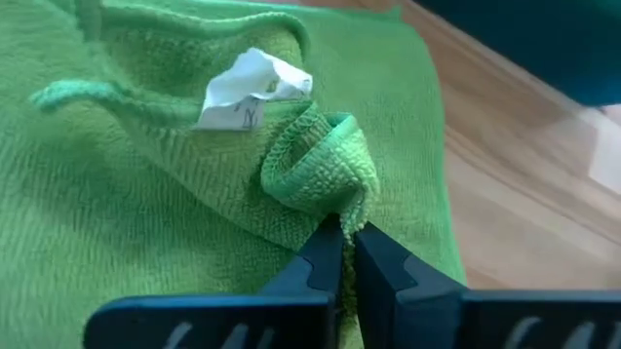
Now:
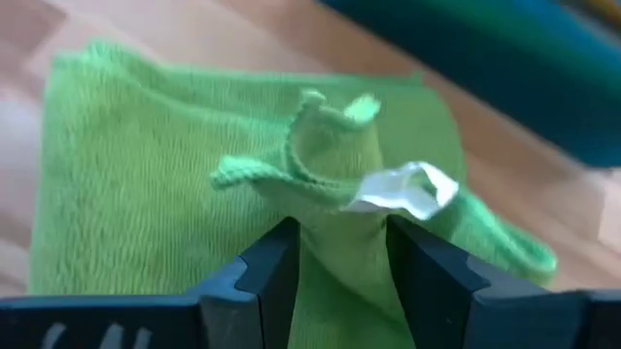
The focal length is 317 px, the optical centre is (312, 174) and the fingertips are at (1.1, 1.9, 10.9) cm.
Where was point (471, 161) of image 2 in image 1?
[461, 102]
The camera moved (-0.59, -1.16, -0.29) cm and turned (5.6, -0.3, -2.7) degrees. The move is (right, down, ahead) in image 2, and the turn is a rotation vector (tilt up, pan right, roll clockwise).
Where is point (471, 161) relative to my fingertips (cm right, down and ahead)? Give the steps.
Same point in image 1: (461, 102)
Lens distortion: small
Corrected for the turn = (461, 102) rotated by (-5.6, 0.3, 2.7) degrees = (463, 141)
Disparity in y = 141 - 161 = -20 px
Pixels from centre = 141 - 174 = -33 px
Depth = (focal length · move down - pixels from centre · move ahead) / disparity = (317 · (-1.16) - (-33) · (-0.29)) / (-20) = (-367.72 - 9.57) / (-20) = -377.29 / (-20) = 18.9 cm
Right of the camera = (x - centre x) · depth / focal length = (471 - 312) · 18.9 / 317 = 9.5 cm
Down from the camera = (y - centre y) · depth / focal length = (161 - 174) · 18.9 / 317 = -0.8 cm
From the fingertips = (right, down, depth) - fingertips = (9.5, -0.8, 18.9) - (1.1, 1.9, 10.9) = (8.4, -2.7, 8.0) cm
If I closed now, would that point be between the fingertips? no
